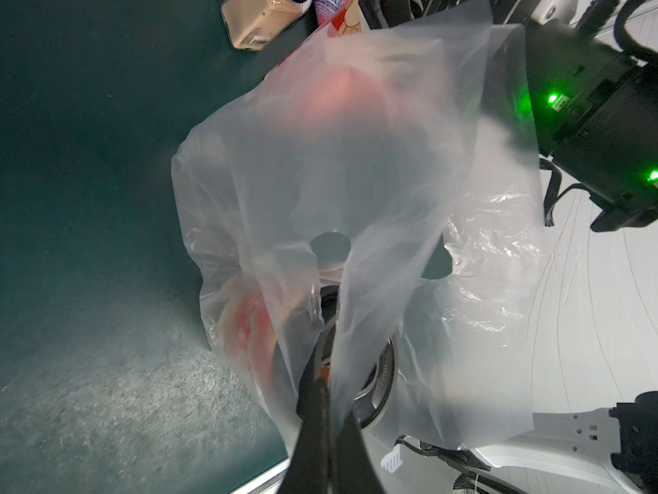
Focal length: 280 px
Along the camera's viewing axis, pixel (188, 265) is 0.266 m out.
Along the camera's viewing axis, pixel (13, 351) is 0.187 m out.
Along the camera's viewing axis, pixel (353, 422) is 0.074 m out.
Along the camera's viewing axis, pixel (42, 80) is 0.196 m out.
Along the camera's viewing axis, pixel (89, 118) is 0.215 m out.
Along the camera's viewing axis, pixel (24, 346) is 0.190 m out.
